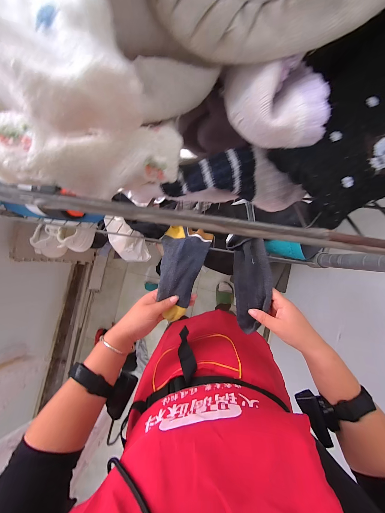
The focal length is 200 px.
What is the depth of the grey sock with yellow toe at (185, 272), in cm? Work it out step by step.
Endpoints: (202, 230), (168, 322)
Actual size ≈ 20.0 cm
Size in pixels = √((202 − 168)² + (322 − 230)²) = 98 px
Depth = focal length × actual size ÷ size in pixels = 200 × 20.0 ÷ 98 = 40.8 cm
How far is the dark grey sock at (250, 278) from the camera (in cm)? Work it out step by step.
Endpoints: (241, 236), (254, 331)
Actual size ≈ 19.0 cm
Size in pixels = √((254 − 241)² + (331 − 236)²) = 96 px
Depth = focal length × actual size ÷ size in pixels = 200 × 19.0 ÷ 96 = 39.6 cm
